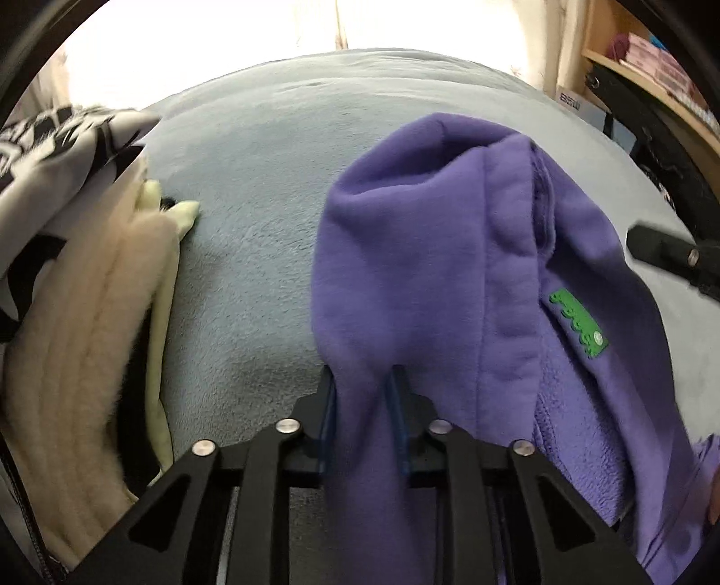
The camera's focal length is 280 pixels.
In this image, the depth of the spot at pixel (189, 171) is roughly 197 millimetres.
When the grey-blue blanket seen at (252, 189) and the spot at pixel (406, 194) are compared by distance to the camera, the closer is the spot at pixel (406, 194).
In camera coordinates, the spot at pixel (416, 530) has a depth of 71 millimetres.
